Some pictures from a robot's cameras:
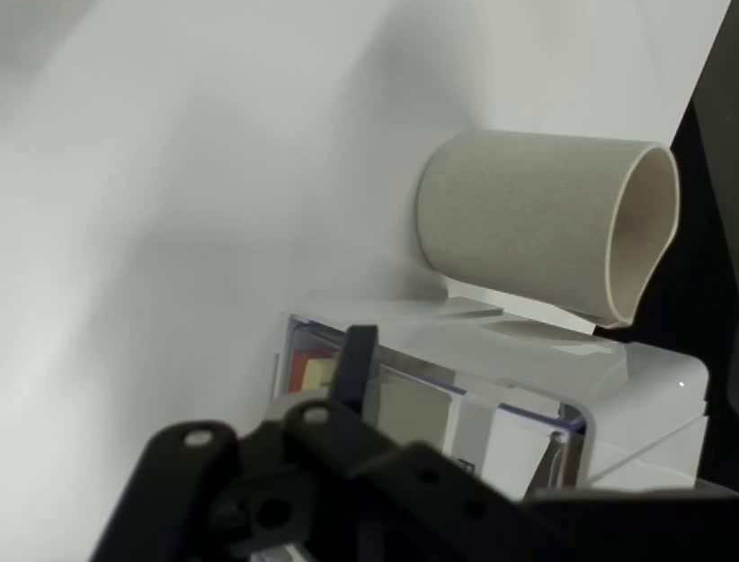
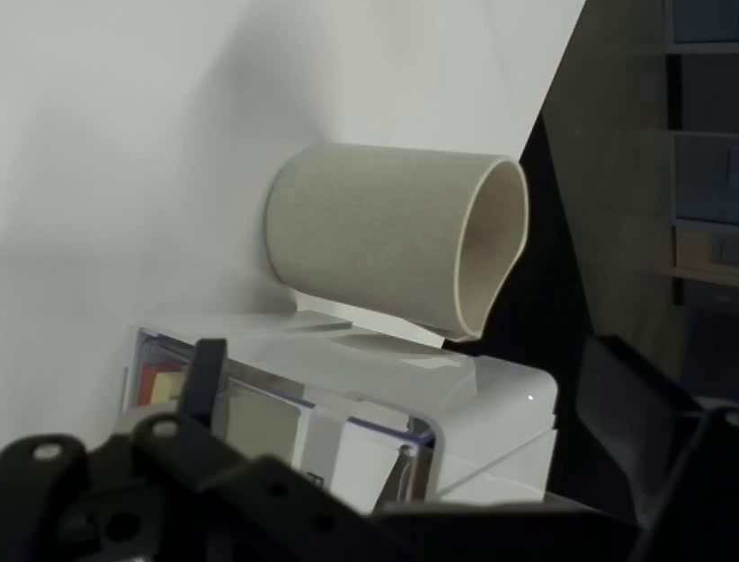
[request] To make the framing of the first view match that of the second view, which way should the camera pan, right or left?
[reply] Right
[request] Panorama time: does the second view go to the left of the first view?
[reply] No
